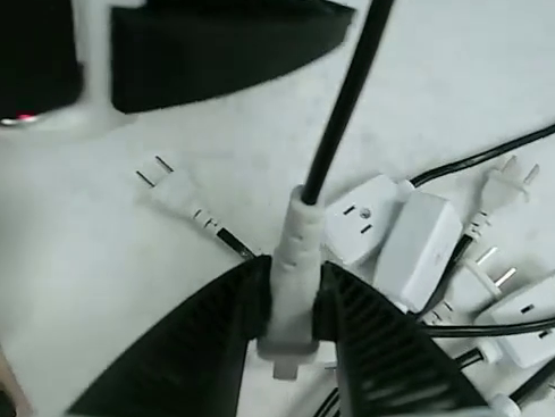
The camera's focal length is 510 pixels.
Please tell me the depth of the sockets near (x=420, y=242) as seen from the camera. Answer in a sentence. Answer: The camera is 224 millimeters from the sockets near (x=420, y=242).
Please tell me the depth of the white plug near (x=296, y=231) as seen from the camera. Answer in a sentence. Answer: The camera is 117 millimeters from the white plug near (x=296, y=231).
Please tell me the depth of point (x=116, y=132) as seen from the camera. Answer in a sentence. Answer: The camera is 286 millimeters from point (x=116, y=132).
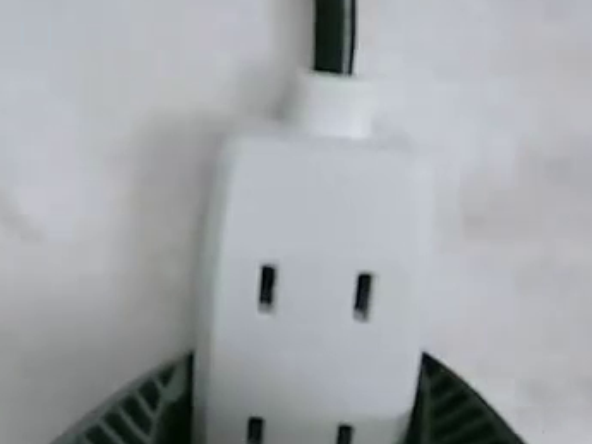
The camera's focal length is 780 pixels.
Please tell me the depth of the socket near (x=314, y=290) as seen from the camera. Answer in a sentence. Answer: The camera is 101 millimeters from the socket near (x=314, y=290).
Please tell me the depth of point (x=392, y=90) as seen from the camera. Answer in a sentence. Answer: The camera is 96 millimeters from point (x=392, y=90).
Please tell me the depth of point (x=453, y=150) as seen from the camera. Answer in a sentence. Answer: The camera is 99 millimeters from point (x=453, y=150).
